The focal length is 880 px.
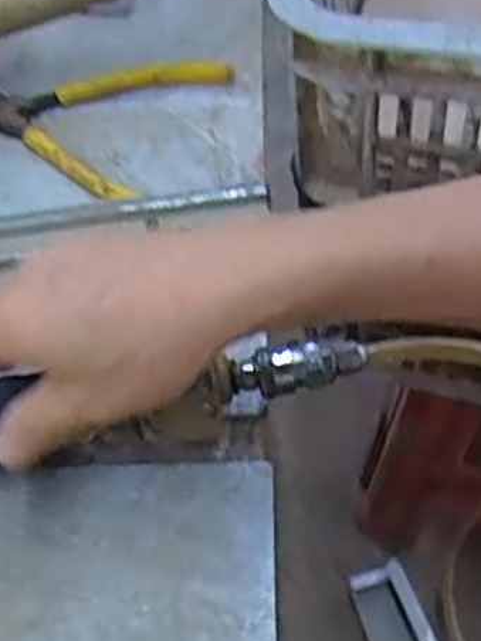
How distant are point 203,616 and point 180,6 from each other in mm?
366

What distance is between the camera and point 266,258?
299mm

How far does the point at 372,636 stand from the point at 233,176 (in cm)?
66.8

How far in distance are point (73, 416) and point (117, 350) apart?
3.8 cm

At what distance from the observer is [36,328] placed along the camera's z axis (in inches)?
12.11

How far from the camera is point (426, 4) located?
0.595 m

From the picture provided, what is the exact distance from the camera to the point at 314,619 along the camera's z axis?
99.3cm

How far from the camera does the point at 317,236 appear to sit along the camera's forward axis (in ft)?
0.978

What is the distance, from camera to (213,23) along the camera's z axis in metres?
0.558

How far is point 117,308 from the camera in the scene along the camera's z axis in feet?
0.982

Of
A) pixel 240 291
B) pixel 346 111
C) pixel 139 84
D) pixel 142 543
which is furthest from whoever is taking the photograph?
pixel 139 84

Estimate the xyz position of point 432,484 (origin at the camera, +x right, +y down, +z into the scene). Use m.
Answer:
(0.207, 0.178, 0.943)

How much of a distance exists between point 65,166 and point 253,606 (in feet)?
0.868

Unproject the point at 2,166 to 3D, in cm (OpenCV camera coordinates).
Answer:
(-13.6, -8.7, 51.4)

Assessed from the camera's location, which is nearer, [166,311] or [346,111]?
[166,311]

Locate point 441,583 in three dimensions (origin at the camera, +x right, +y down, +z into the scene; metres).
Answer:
(0.227, 0.296, 0.971)

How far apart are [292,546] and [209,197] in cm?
68.9

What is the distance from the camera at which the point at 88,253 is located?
319mm

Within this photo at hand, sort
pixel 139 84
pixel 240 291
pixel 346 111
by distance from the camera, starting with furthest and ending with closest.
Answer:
pixel 139 84 > pixel 346 111 > pixel 240 291

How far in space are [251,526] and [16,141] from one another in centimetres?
26.8

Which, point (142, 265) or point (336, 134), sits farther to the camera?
point (336, 134)

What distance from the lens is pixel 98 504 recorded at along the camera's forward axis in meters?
0.410

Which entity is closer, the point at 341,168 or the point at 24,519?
the point at 24,519
